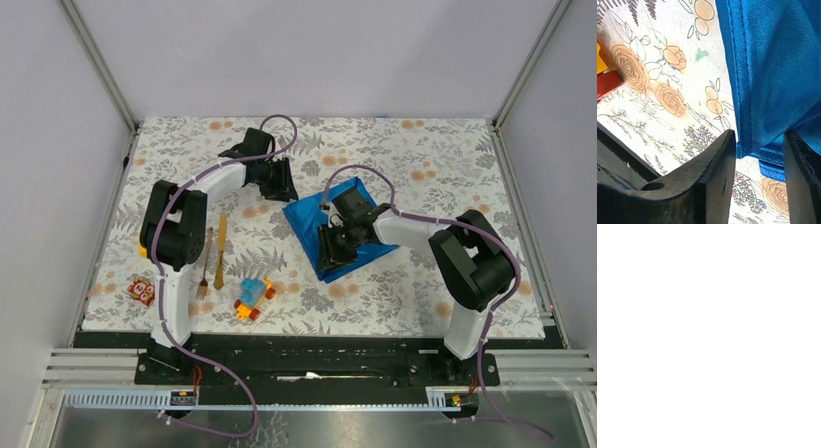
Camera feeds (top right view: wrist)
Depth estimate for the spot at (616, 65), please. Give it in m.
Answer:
0.229
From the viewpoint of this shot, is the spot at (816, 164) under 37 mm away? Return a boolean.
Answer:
false
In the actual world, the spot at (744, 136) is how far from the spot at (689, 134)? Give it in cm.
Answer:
7.0
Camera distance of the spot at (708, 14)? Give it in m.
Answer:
0.140
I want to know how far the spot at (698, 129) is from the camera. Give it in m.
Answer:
0.204
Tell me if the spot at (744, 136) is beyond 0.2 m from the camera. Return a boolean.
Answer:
false
